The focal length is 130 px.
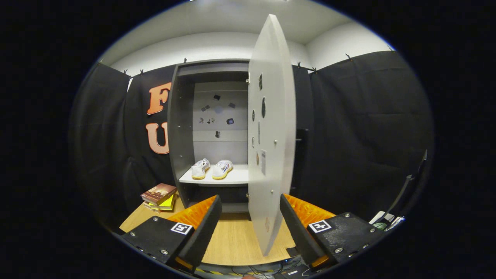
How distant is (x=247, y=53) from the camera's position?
106.5 cm

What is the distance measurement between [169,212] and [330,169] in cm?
126.5

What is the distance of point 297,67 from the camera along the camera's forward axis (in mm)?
1000

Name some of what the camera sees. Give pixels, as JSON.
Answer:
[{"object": "open pale grey cabinet door", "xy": [271, 131]}]

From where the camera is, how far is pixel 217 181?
19.88 inches

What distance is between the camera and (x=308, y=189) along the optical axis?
1.132 m

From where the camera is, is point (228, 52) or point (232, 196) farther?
point (228, 52)

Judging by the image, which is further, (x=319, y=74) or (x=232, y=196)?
(x=319, y=74)

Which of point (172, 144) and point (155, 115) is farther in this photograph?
point (155, 115)

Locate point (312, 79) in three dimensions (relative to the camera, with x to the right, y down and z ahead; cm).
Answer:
(63.0, -76.2, 103.7)

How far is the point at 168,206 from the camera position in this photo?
55.1 centimetres

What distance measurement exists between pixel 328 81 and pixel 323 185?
3.588ft

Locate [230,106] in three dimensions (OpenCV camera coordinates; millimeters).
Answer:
(-127, -271, 747)

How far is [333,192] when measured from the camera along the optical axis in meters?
0.847

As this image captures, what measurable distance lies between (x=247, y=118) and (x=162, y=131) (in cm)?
67.2

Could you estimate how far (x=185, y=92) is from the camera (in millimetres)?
562

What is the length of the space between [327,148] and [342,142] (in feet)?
0.576

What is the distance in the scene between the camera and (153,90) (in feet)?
2.486
